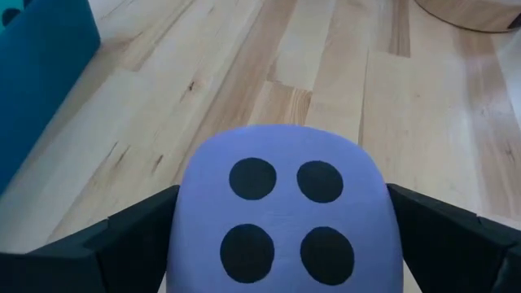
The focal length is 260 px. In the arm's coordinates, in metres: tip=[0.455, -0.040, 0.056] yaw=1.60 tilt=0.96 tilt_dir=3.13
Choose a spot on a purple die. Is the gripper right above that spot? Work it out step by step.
Purple die: at (285, 226)
Where the gripper would land: (286, 194)
Offset right in the image ≈ -0.004 m
Offset up in the image ≈ -0.019 m
Image right, in the arm's axes = (cos(yaw), sin(yaw)) = (cos(1.60), sin(1.60)) = (-0.029, 1.000)
Image up, in the arm's axes = (-sin(yaw), cos(yaw)) = (-1.000, -0.029)
Move = offset right × image right + offset up × image up = -0.004 × (-0.029, 1.000) + (-0.019) × (-1.000, -0.029) = (0.019, -0.003) m
New position = tip + move = (0.455, -0.040) + (0.019, -0.003) = (0.474, -0.043) m
Distance to move = √(0.019² + (-0.003)²) = 0.019 m
Lined up (within 0.02 m)? 0.019 < 0.02, so yes
